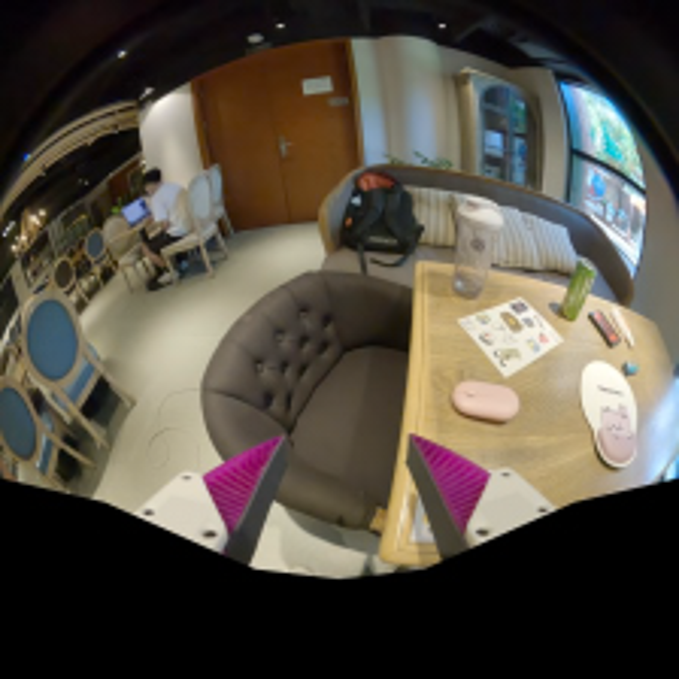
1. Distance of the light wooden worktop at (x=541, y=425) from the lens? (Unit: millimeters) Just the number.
298
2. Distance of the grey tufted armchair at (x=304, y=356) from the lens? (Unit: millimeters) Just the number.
690
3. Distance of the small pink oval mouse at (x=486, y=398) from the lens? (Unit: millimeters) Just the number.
327
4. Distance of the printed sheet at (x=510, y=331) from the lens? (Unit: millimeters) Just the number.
440
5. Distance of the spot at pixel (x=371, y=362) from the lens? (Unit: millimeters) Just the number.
772
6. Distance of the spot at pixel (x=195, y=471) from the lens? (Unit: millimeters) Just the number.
955
